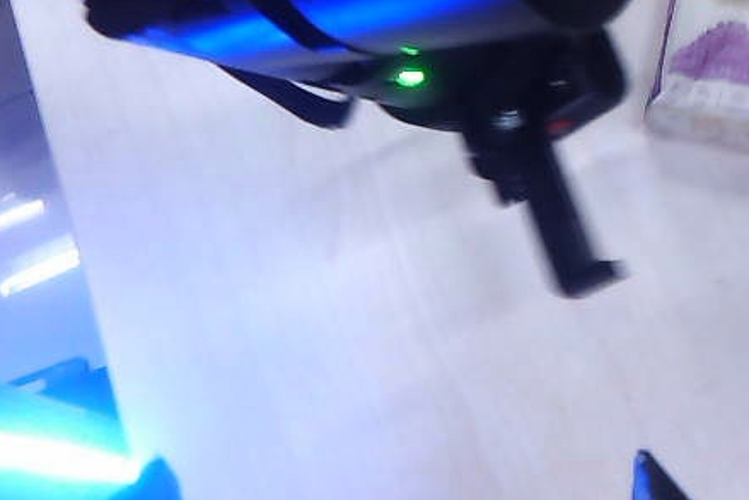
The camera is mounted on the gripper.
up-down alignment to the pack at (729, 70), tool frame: 0.046 m down
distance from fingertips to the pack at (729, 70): 0.250 m
